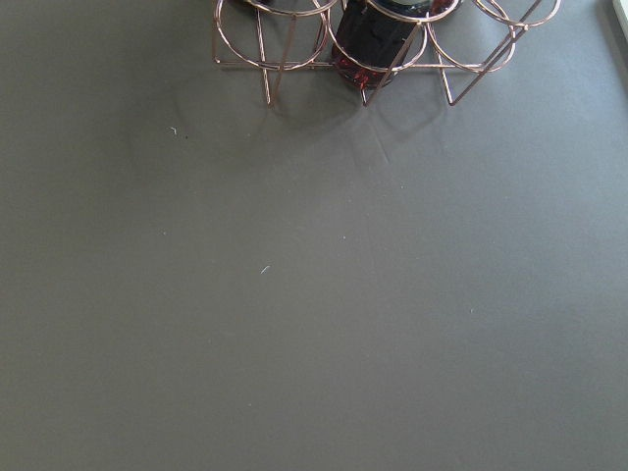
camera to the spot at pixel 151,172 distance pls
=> 0.363m.
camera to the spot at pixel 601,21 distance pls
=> 0.528m.
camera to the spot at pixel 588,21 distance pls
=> 0.523m.
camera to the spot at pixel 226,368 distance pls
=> 0.339m.
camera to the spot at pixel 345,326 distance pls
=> 0.368m.
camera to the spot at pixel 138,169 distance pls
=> 0.362m.
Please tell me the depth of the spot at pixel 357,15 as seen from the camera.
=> 0.359m.
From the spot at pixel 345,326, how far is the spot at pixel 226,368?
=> 0.099m.
